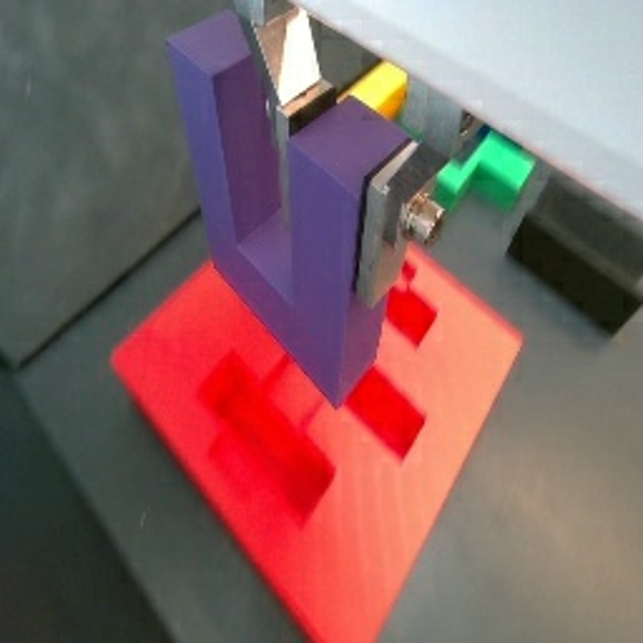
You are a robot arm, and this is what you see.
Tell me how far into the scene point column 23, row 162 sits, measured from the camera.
32.9 centimeters.
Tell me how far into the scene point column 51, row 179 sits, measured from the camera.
34.1 centimeters.
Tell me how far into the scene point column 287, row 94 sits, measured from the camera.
12.8 centimeters.
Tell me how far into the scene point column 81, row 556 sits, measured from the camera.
24.0 centimeters.
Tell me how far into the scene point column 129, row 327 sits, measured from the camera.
36.2 centimeters.
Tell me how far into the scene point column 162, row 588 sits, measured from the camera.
27.2 centimeters.
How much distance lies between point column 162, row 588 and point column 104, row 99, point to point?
32.2 centimeters.
